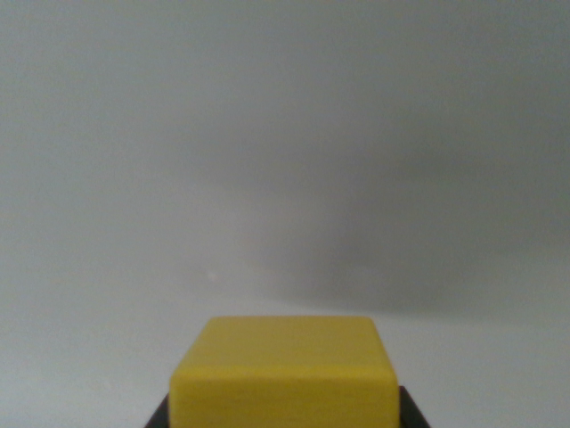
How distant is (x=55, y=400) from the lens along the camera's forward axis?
0.752ft

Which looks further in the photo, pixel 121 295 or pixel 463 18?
pixel 121 295

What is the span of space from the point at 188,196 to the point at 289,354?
11.9 centimetres

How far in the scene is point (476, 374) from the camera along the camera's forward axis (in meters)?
0.210

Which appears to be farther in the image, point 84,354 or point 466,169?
point 84,354

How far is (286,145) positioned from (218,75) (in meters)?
0.038

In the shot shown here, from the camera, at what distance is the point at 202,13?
0.210m

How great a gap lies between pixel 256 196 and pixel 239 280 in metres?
0.034

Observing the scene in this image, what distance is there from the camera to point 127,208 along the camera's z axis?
219mm

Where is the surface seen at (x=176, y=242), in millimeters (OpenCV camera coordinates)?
(-45, 9, 219)

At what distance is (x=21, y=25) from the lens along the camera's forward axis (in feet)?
0.715

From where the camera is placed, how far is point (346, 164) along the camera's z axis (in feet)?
0.686

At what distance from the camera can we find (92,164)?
220 millimetres

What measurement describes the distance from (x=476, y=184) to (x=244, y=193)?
0.289 ft

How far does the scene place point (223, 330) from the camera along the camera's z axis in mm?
131

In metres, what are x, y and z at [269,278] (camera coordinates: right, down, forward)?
(-0.008, 0.023, 0.216)

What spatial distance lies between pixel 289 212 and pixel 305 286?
3.0 centimetres

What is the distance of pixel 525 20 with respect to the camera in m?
0.198

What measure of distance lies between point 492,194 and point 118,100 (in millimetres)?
149

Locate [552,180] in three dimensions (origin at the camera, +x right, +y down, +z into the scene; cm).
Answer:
(9.7, -1.4, 20.2)
